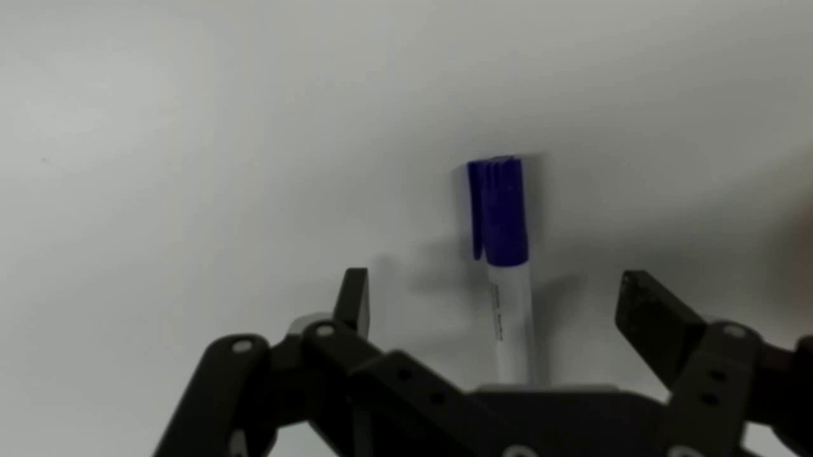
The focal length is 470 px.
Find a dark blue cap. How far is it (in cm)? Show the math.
Location: (495, 173)
Opposite edges: (494, 158), (502, 265)
Apparent span = √((502 - 494)² + (265 - 158)²) = 107 px
True span ≈ 3.8 cm
Distance from the camera = focal length × true span / apparent span = 470 × 3.8 / 107 = 16.7 cm
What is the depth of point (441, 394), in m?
0.087
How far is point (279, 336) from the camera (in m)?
0.201
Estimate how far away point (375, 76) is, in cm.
16.3
